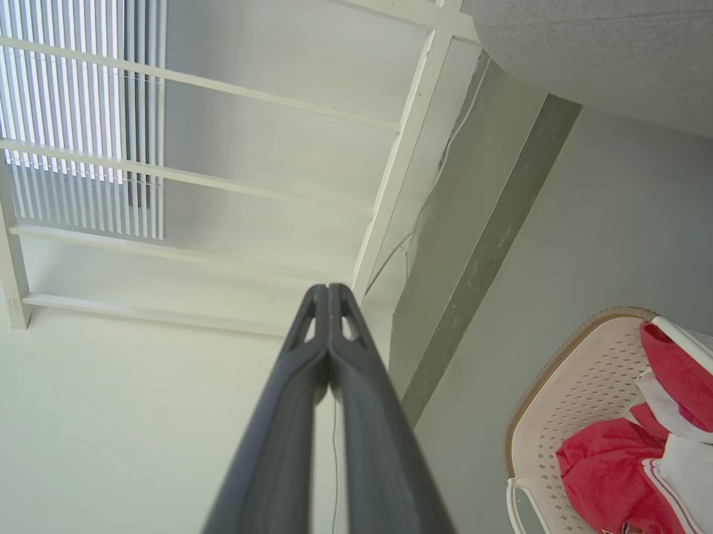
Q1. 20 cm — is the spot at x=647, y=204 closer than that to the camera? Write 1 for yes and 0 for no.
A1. 0

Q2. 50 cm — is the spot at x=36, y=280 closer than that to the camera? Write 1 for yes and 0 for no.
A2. 0

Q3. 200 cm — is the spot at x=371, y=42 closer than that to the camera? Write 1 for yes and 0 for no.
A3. 1

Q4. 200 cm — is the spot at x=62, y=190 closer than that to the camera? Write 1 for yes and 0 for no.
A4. 1

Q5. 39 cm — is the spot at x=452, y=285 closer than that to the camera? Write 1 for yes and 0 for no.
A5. 0

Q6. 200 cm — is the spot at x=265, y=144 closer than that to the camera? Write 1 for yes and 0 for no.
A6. 1

